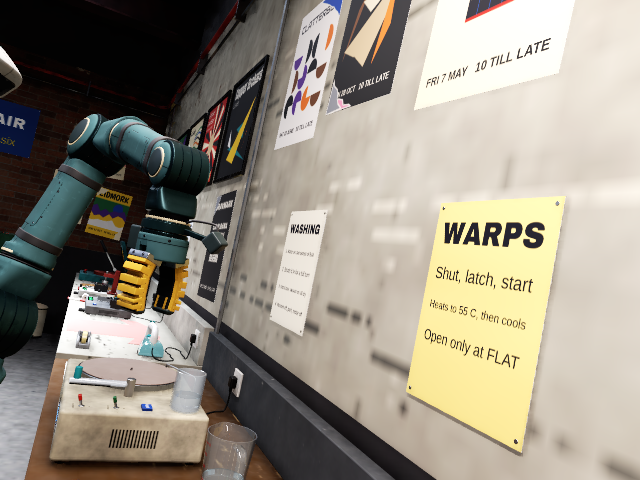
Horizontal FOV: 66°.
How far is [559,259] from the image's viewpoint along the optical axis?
2.495 ft

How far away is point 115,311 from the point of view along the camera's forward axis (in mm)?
3192

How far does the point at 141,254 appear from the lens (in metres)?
0.66

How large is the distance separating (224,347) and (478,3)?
154.7 centimetres

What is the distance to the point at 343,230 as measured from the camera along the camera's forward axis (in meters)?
1.42

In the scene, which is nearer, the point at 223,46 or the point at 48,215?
the point at 48,215

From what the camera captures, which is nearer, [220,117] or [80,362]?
[80,362]

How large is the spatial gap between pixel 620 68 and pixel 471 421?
1.994 feet

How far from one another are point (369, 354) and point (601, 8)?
819 mm

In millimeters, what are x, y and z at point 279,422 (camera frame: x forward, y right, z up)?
(1413, -116, -524)

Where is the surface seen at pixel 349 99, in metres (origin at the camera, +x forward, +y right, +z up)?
(1.569, 0.094, 0.447)

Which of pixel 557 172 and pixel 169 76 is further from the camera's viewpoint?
pixel 169 76

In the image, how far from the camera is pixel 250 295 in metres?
2.04

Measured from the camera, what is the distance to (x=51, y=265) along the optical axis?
89.8 cm

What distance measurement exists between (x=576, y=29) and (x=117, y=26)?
6.65 metres

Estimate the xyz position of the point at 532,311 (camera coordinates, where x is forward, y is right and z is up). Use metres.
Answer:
(0.781, 0.337, -0.113)

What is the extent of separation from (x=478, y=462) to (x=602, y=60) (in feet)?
2.21

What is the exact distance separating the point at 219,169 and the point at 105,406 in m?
2.03

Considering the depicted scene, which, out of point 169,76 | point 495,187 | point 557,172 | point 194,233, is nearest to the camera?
point 194,233

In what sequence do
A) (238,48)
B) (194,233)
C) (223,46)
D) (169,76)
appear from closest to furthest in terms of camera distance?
(194,233) → (238,48) → (223,46) → (169,76)

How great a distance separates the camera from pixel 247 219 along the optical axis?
7.581ft

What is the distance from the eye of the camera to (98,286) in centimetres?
388.1

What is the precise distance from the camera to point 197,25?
5183mm
